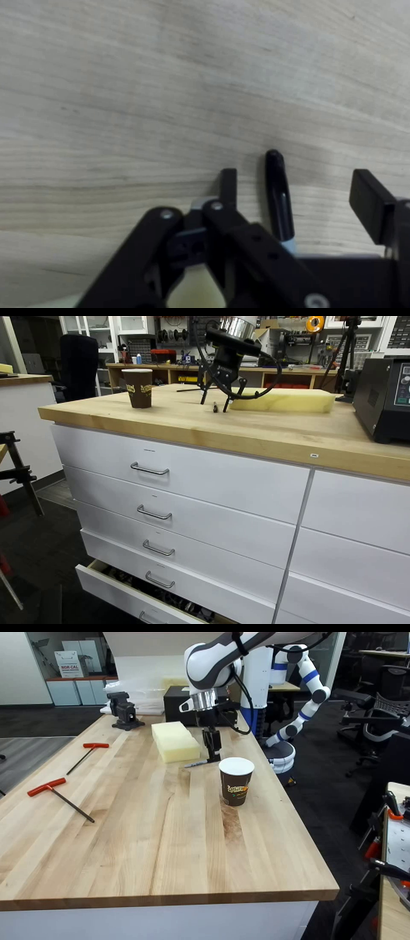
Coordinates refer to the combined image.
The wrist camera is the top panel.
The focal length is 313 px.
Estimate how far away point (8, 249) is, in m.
0.143
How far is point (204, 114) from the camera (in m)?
0.154
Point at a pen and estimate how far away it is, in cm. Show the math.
Pixel: (279, 197)
Opposite edges: (267, 203), (290, 200)
Size in pixels = √((290 - 267)² + (203 - 200)²) = 23 px
Actual size ≈ 1.2 cm
Distance = focal length · actual size / size in pixels = 313 · 1.2 / 23 = 16.3 cm
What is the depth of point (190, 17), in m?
0.142
